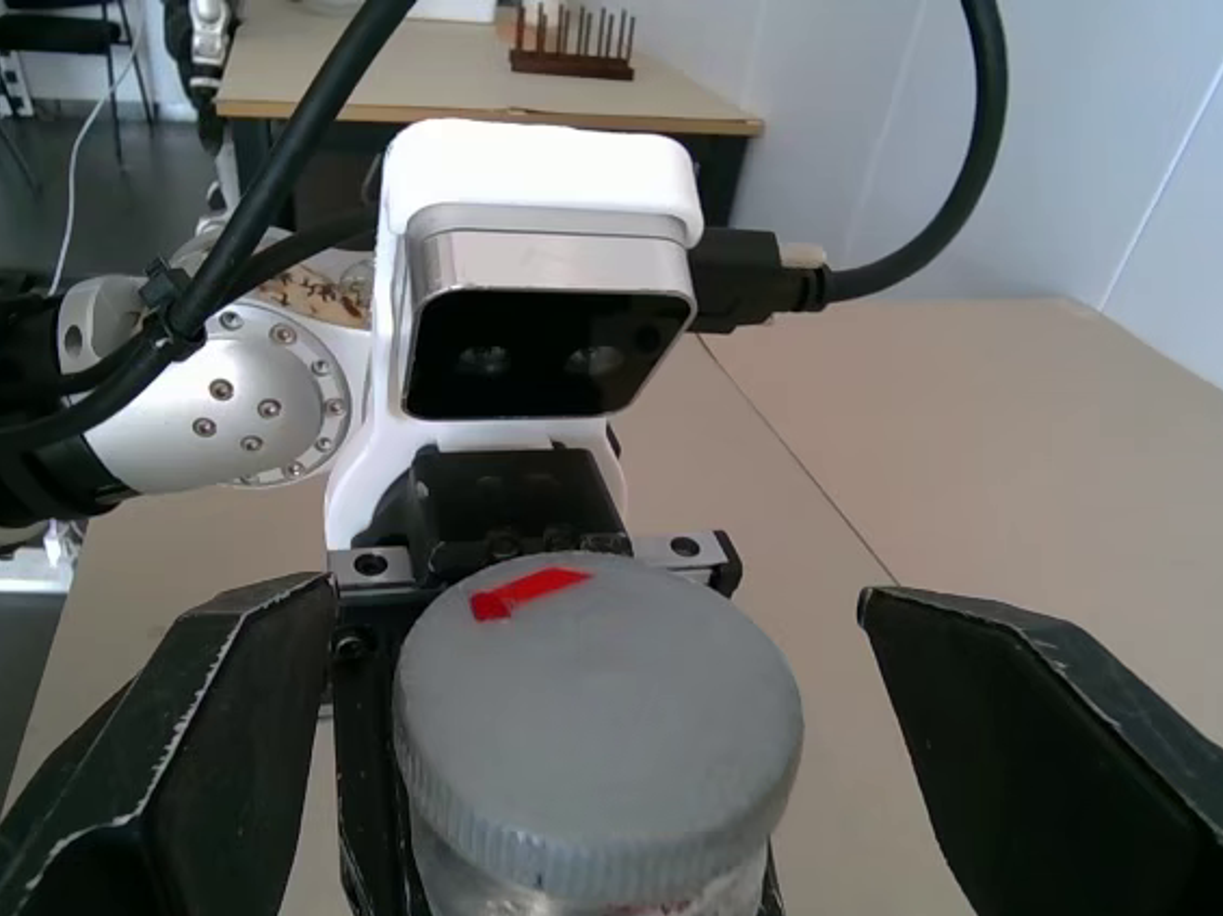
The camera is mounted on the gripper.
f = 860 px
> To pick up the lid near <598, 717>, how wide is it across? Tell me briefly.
I'd put it at 0.04 metres.
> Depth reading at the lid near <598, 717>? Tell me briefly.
It's 0.09 metres away.
